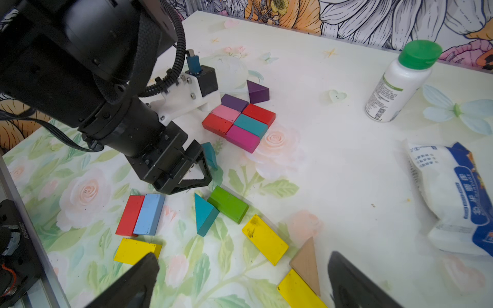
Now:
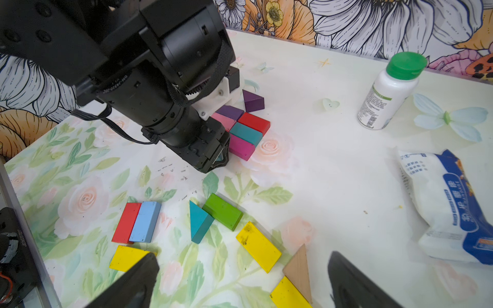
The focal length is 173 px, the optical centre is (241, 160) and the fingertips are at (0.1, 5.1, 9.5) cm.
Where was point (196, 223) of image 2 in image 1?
[201, 216]
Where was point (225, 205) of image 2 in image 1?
[230, 198]
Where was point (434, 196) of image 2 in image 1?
[445, 189]
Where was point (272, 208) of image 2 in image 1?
[278, 200]
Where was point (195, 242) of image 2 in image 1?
[200, 234]
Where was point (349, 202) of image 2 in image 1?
[357, 195]
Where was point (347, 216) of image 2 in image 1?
[355, 209]
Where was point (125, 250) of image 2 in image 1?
[130, 242]
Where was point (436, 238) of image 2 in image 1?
[446, 231]
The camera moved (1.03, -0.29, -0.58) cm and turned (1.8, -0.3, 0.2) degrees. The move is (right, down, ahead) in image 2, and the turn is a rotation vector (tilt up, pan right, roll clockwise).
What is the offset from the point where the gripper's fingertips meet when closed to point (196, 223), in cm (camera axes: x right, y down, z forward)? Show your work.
Same point in image 1: (201, 216)
Lens distortion: small
With the camera's turn undone = (201, 216) rotated by (-1.8, 0.3, -0.2) degrees = (202, 222)
Parallax in x = 202 - 196 = 6 px, too small to triangulate
Depth ≈ 24.7 cm
Right of the camera ≈ -6.6 cm
Down from the camera ≈ 8.4 cm
From the fingertips = (right, down, depth) - fingertips = (-6.6, 8.4, 24.7) - (0.1, 5.1, 9.5) = (-6.7, 3.3, 15.2) cm
Is that point where the fingertips would close? no
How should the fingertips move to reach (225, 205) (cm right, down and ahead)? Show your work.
Same point in image 1: (230, 198)
Lens distortion: small
With the camera's turn undone = (230, 198) rotated by (-1.8, 0.3, -0.2) degrees = (231, 204)
Parallax in x = 231 - 225 = 6 px, too small to triangulate
Depth ≈ 26.9 cm
Right of the camera ≈ -2.5 cm
Down from the camera ≈ 6.5 cm
From the fingertips = (right, down, depth) - fingertips = (-2.5, 6.5, 26.9) - (0.1, 5.1, 9.5) = (-2.6, 1.4, 17.4) cm
Is that point where the fingertips would close? no
